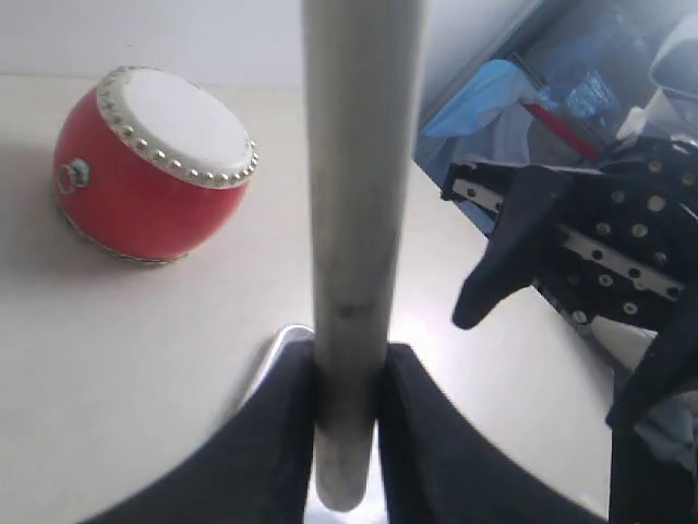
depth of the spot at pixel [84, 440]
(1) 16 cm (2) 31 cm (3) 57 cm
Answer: (2)
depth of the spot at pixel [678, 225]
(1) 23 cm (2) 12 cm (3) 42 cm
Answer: (1)
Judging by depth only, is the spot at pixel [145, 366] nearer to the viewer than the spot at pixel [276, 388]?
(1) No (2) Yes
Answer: (1)
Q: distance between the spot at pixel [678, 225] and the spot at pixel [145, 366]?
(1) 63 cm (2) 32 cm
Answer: (2)
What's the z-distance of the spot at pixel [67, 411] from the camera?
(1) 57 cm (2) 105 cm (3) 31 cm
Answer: (3)
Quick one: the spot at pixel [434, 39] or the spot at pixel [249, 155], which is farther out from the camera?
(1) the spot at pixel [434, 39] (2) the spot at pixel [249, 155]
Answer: (1)
